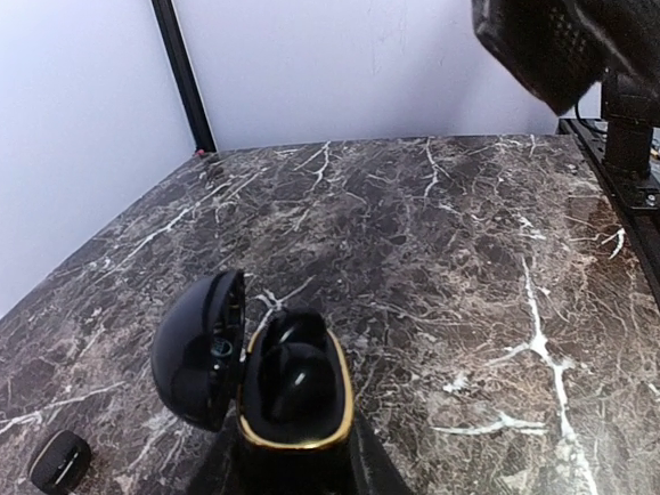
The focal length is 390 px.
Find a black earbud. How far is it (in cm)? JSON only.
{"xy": [296, 380], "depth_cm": 6.9}
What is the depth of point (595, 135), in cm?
45.8
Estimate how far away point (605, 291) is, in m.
0.240
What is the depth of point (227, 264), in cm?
41.6
